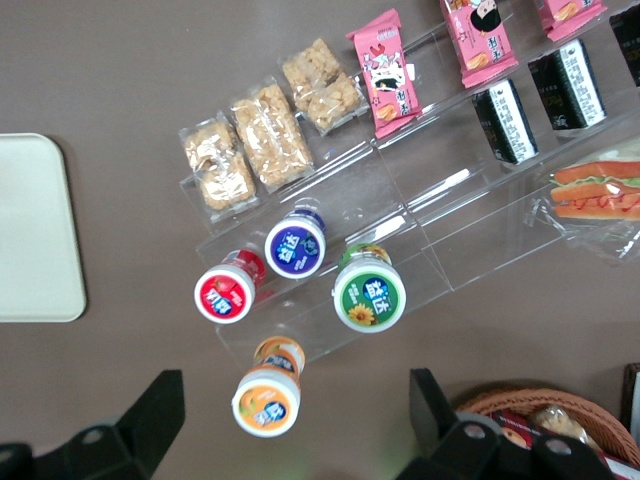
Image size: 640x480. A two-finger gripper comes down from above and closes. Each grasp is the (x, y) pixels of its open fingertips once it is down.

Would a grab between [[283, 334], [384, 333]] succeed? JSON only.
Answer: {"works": false, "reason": "slips"}

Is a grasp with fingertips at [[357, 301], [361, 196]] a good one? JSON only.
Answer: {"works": false, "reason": "finger_hits_object"}

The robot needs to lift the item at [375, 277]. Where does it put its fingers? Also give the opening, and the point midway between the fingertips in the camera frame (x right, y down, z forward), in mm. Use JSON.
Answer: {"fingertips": [[321, 293], [413, 278]], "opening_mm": 76, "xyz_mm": [35, 38, 320]}

